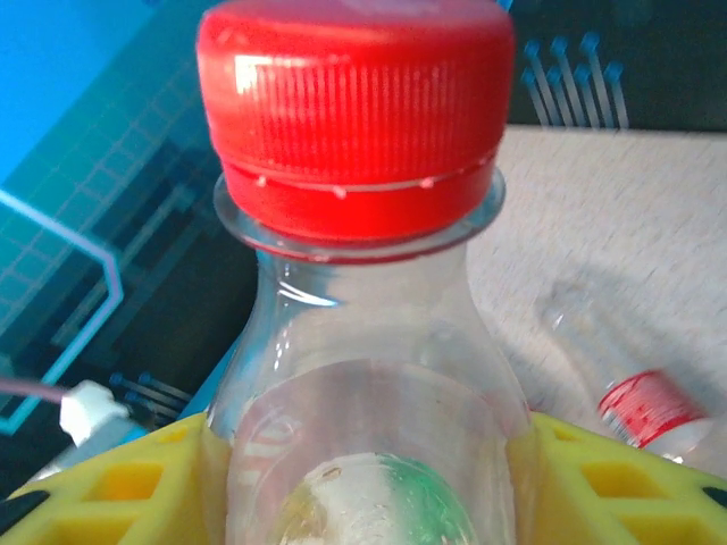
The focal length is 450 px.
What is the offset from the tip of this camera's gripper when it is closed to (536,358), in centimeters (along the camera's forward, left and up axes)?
(36.6, -17.6, -4.9)

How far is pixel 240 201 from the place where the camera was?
64 millimetres

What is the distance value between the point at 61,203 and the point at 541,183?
25.26 inches

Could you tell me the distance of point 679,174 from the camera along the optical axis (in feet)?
1.556

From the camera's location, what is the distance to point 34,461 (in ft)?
2.180

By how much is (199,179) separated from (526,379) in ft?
1.805

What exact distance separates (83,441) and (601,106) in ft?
1.998

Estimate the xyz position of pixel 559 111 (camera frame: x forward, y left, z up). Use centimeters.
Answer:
(59.2, -26.0, 22.2)

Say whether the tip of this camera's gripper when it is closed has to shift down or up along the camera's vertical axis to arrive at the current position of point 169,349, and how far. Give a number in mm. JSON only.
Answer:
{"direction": "down", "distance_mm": 86}

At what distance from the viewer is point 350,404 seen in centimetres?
7.1

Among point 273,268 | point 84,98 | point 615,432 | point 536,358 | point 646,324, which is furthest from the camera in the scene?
point 84,98

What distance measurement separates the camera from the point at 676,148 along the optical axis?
1.619 ft

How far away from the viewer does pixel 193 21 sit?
62.8 centimetres

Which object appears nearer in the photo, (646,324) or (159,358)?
(646,324)

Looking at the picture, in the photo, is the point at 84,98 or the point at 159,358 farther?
the point at 159,358

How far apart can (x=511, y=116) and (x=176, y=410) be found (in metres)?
0.737

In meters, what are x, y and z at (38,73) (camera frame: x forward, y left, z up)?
(0.544, 0.405, 0.252)

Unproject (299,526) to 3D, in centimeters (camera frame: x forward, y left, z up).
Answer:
(7.0, 1.0, -4.0)

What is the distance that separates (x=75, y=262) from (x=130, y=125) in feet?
0.685

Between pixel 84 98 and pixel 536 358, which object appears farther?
pixel 84 98

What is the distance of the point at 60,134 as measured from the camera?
0.575 metres

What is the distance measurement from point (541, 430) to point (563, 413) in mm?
380

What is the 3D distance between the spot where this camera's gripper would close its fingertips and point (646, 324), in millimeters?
415

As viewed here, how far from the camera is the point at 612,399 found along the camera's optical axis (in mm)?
345

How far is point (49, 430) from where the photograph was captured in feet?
2.181

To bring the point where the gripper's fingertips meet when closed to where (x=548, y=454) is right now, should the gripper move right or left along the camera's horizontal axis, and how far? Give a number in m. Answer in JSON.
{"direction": "right", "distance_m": 0.029}

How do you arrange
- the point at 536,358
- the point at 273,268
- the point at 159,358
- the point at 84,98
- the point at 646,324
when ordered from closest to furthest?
the point at 273,268 < the point at 646,324 < the point at 536,358 < the point at 84,98 < the point at 159,358
